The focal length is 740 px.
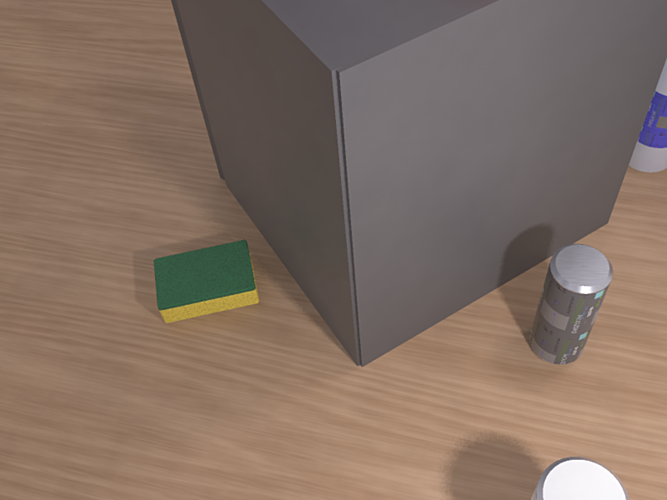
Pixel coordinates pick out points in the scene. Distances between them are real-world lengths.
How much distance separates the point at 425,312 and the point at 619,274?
22.4 cm

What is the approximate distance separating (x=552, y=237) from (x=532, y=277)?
49 mm

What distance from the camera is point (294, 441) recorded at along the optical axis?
2.308ft

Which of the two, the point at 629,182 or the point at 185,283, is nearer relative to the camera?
the point at 185,283

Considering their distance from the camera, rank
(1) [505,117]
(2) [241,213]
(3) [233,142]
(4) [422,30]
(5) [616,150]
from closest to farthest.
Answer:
(4) [422,30]
(1) [505,117]
(5) [616,150]
(3) [233,142]
(2) [241,213]

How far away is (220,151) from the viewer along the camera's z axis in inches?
33.30

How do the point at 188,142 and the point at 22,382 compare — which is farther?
the point at 188,142

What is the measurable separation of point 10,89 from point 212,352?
549mm

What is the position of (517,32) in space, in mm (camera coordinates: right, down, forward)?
(128, -151, 516)

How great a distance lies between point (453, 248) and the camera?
0.680 m

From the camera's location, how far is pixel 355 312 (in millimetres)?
670

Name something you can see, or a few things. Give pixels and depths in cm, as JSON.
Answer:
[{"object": "can", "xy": [569, 302], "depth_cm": 64.5}, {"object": "sponge", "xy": [205, 281], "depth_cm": 78.5}]

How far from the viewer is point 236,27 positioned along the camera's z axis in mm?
578

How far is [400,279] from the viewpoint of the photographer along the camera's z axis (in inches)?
26.22

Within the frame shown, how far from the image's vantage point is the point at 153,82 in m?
1.039

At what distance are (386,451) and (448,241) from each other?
0.671 ft

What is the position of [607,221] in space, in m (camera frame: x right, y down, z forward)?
(0.307, -0.032, 0.830)

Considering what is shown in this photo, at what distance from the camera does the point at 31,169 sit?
950 mm
